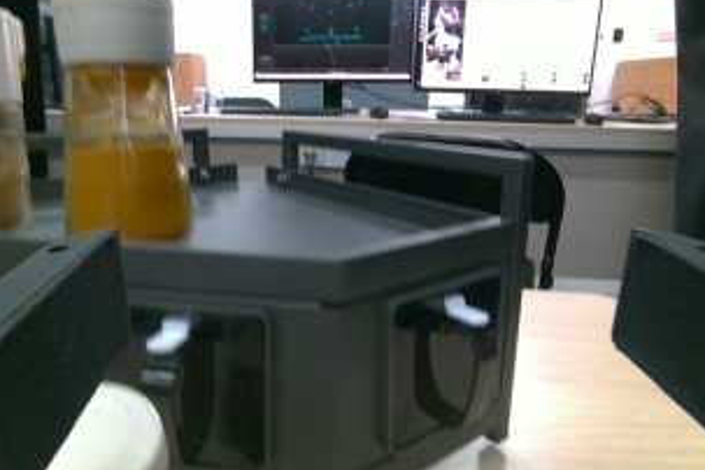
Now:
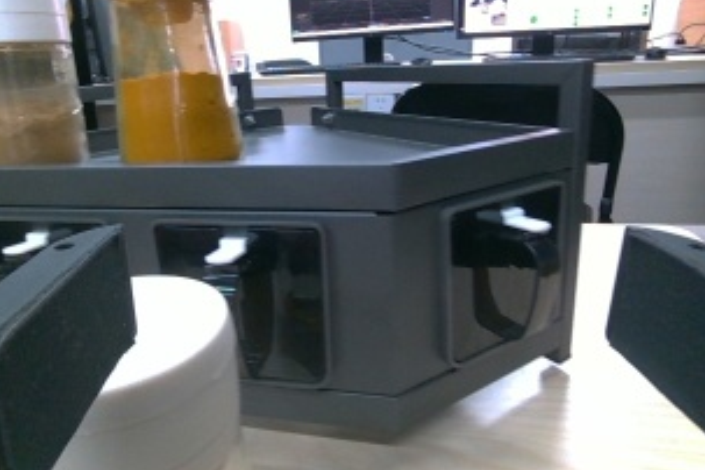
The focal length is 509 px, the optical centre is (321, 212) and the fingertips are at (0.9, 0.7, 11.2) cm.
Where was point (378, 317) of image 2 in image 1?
[321, 405]
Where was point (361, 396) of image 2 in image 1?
out of view
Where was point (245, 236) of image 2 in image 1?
[189, 318]
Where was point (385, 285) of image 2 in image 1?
[330, 373]
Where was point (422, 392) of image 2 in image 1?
out of view
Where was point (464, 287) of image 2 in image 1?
[405, 369]
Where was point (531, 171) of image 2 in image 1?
[474, 261]
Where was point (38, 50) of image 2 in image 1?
out of view
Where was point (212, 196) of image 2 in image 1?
[158, 276]
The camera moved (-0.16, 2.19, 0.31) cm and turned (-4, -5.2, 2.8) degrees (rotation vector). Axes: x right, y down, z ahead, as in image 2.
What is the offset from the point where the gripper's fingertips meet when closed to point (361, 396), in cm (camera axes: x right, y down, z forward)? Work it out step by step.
In image 1: out of view, so can't triangulate
Depth ≈ 22.1 cm
Right of the camera = (x - centre x) × depth / focal length = (361 - 321) × 22.1 / 509 = 1.7 cm
Down from the camera = (y - centre y) × depth / focal length = (396 - 212) × 22.1 / 509 = 8.0 cm
Offset = (right, down, depth) - fingertips = (1.7, 8.0, 22.1) - (0.9, 0.7, 11.2) = (0.8, 7.3, 10.9) cm
Between the fingers? no
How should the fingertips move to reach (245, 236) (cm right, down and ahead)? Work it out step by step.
In image 1: (189, 318)
Lens distortion: small
With the camera's turn undone = (189, 318) rotated by (4, 5.2, -2.8) degrees = (243, 285)
Shift in y = 285 - 236 = 49 px
Pixels from centre = 285 - 212 = 73 px
Depth = (focal length × move down - pixels from centre × move ahead) / shift = (509 × 2.19 - 73 × 0.31) / 49 = (1114.71 - 22.63) / 49 = 1092.08 / 49 = 22.3 cm
Right of the camera = (x - centre x) × depth / focal length = (245 - 321) × 22.3 / 509 = -3.3 cm
Down from the camera = (y - centre y) × depth / focal length = (236 - 212) × 22.3 / 509 = 1.1 cm
Offset = (right, down, depth) - fingertips = (-3.3, 1.1, 22.3) - (0.9, 0.7, 11.2) = (-4.2, 0.4, 11.1) cm
Between the fingers? no
